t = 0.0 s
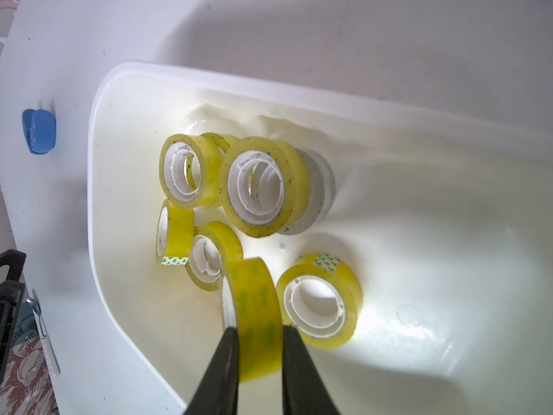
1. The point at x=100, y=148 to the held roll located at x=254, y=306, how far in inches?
5.5 inches
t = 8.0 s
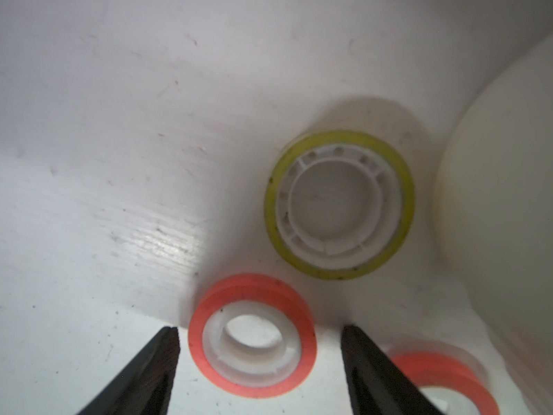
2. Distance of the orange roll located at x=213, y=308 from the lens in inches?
3.6 inches
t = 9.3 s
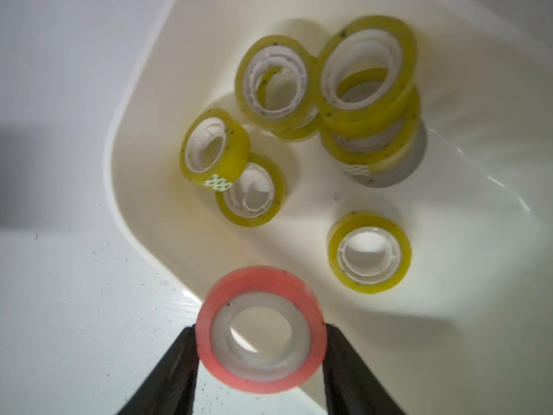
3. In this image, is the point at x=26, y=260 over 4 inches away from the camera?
yes
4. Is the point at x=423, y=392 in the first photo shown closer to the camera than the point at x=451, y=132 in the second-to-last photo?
no
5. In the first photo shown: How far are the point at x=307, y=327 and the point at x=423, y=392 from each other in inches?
2.6 inches
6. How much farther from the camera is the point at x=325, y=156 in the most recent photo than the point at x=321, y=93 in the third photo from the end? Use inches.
3.7 inches
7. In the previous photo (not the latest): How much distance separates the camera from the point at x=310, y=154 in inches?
2.6 inches
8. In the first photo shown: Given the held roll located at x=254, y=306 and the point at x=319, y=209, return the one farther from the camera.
the point at x=319, y=209
